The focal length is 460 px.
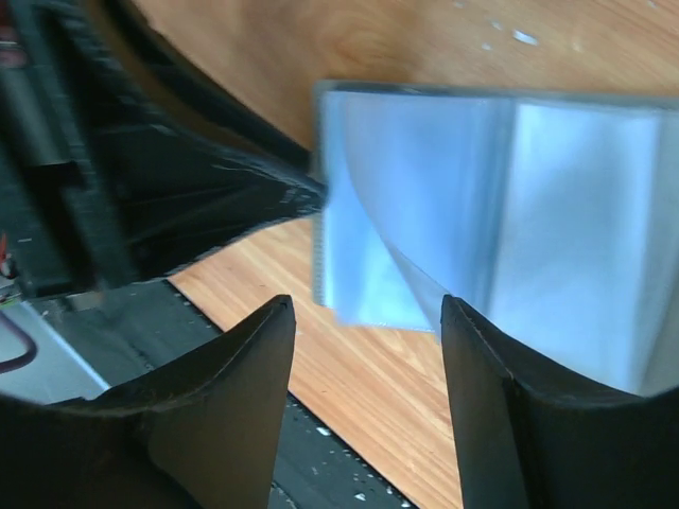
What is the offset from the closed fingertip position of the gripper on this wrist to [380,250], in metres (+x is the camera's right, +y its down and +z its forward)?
(0.014, -0.019, 0.043)

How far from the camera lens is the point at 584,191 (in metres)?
0.151

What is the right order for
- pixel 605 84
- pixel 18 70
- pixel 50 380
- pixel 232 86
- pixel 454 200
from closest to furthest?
pixel 18 70 → pixel 605 84 → pixel 454 200 → pixel 232 86 → pixel 50 380

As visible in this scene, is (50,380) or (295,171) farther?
(50,380)

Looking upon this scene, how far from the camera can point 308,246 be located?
0.226 metres

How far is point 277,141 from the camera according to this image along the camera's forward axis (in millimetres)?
183

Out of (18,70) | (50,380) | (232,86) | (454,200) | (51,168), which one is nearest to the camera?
(18,70)

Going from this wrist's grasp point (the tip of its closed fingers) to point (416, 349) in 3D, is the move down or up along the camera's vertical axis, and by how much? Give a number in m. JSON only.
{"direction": "down", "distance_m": 0.028}

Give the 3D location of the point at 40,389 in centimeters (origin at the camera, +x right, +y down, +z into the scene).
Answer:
(-25.4, 11.5, 40.2)

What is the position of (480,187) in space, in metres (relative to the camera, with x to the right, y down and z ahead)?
(0.053, -0.025, 0.168)

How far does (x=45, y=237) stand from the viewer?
12.7 cm

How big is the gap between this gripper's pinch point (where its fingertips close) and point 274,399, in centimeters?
4.2

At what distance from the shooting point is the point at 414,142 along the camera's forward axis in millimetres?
173

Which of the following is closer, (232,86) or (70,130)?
(70,130)

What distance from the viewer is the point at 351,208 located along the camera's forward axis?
19.1 centimetres

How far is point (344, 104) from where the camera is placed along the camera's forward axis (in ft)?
0.584

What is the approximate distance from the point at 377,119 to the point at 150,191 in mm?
86

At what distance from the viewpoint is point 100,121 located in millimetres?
120

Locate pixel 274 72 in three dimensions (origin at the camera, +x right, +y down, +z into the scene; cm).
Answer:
(-2.9, -8.2, 20.5)

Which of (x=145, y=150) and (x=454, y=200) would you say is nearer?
(x=145, y=150)

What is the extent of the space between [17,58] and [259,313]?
0.077 m

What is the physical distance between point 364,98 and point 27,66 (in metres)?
0.109

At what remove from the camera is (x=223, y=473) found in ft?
0.260

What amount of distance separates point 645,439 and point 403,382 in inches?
7.35

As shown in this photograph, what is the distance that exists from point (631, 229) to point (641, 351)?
4.6cm

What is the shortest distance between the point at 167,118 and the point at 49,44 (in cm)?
3.2

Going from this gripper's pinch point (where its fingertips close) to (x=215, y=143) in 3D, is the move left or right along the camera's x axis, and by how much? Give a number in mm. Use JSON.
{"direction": "left", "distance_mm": 41}
